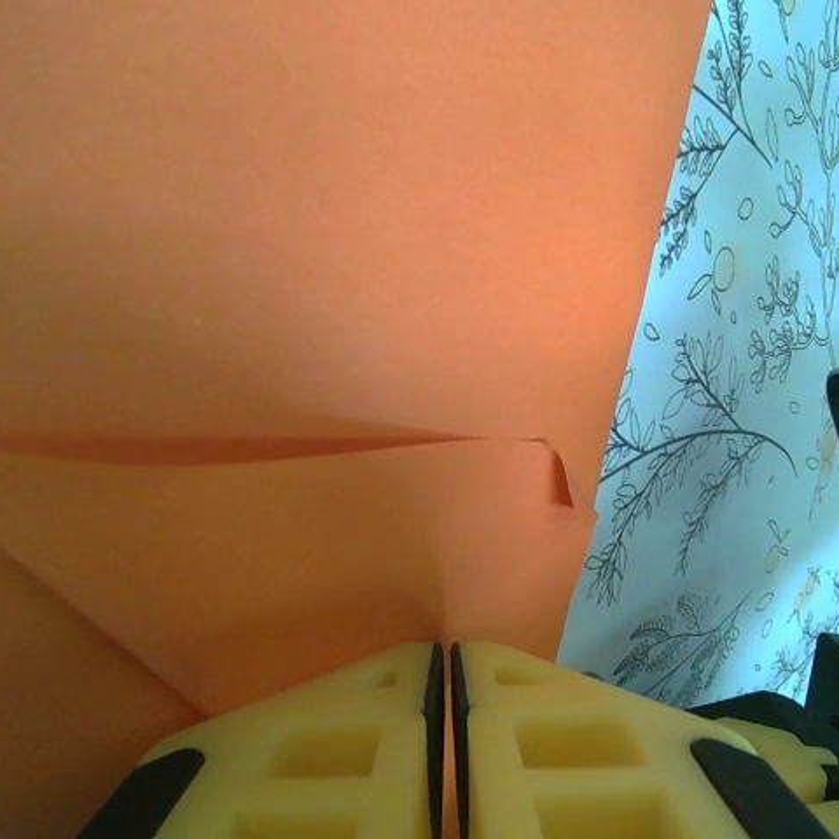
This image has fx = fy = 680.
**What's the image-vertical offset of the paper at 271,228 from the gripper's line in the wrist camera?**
up 59 mm

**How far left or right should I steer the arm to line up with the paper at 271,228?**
left 18 mm

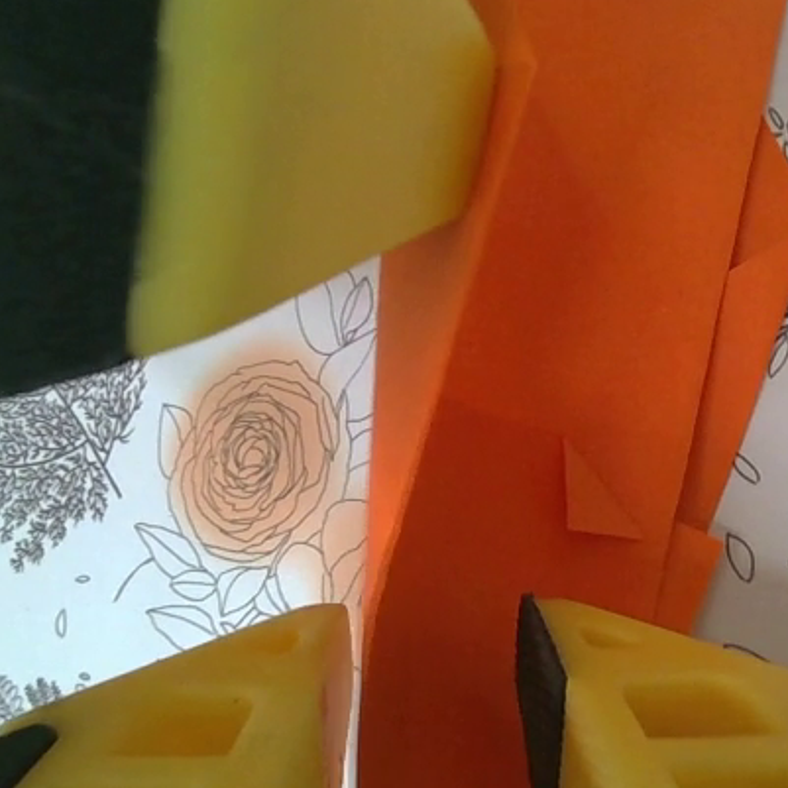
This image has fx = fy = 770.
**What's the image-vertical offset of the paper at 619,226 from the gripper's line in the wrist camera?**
up 39 mm

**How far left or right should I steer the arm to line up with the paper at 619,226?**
right 28 mm

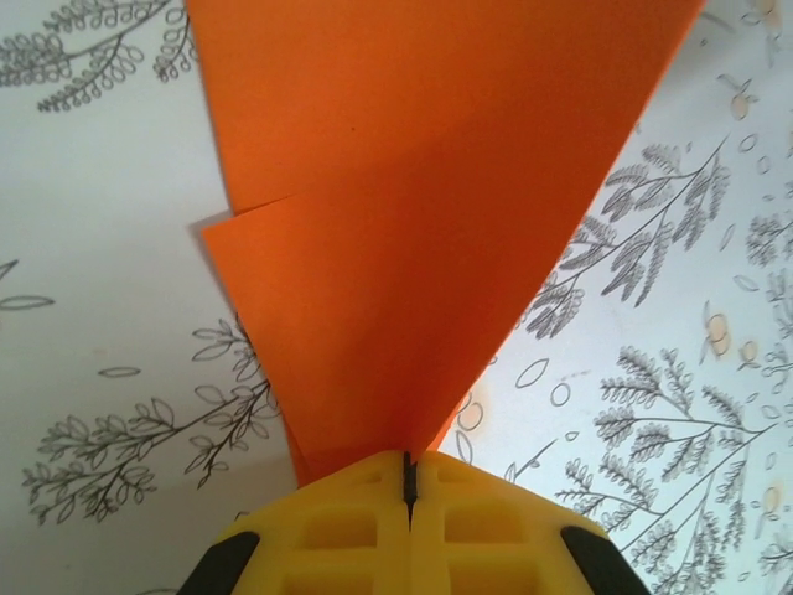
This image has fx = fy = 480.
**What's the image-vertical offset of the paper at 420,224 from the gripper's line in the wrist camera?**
up 41 mm

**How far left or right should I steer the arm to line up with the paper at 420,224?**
right 2 mm

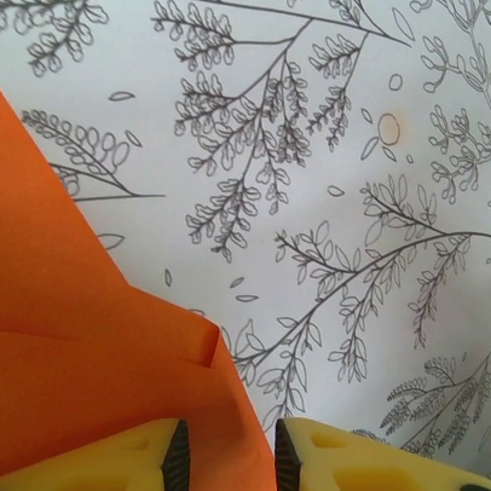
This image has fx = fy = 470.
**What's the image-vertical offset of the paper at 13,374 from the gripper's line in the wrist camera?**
up 22 mm

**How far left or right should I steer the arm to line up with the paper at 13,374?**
left 37 mm

